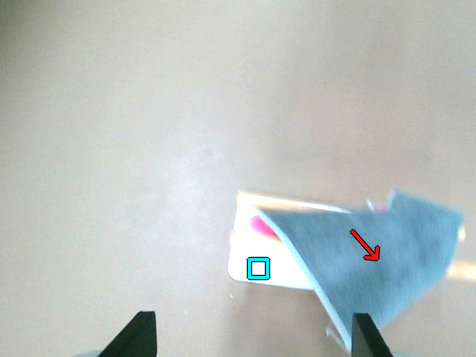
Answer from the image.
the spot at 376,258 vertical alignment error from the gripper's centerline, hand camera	0.6 cm up.
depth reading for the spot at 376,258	24.8 cm.
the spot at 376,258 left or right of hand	Right.
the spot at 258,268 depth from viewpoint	40.1 cm.
